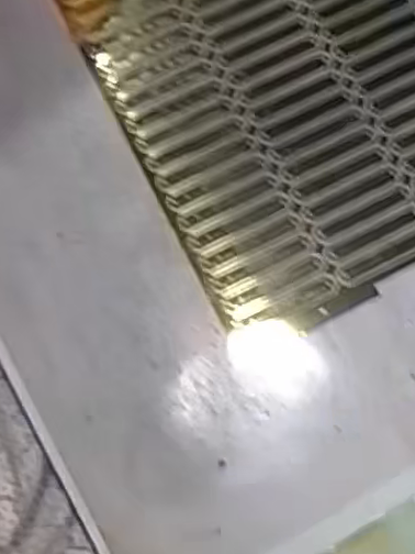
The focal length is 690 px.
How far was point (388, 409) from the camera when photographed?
34.7 centimetres

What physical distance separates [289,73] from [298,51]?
0.047 ft

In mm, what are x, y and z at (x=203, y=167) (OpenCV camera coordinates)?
(-1, -60, 406)

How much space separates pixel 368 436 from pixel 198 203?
6.28 inches

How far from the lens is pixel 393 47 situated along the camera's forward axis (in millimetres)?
420

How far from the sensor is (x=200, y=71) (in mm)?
430

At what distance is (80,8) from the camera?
1.489 feet

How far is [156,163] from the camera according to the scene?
0.411 meters

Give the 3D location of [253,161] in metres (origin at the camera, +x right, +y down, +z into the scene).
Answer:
(0.027, -0.064, 0.404)

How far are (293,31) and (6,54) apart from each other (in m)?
0.170

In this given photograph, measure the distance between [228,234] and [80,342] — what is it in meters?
0.099

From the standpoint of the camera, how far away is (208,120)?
0.417 m

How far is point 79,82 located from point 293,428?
0.236 meters

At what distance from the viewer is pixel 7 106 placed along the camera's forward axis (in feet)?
1.430

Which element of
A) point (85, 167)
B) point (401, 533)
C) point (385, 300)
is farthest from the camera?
point (85, 167)

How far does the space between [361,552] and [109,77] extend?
12.00 inches

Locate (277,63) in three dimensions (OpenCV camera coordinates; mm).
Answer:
(43, -123, 428)

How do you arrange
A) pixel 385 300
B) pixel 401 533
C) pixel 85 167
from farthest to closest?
pixel 85 167, pixel 385 300, pixel 401 533

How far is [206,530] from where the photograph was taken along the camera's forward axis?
337mm

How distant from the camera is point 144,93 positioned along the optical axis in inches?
16.80

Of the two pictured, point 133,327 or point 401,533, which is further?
point 133,327

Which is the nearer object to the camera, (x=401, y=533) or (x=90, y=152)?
(x=401, y=533)

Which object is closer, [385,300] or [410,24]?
[385,300]
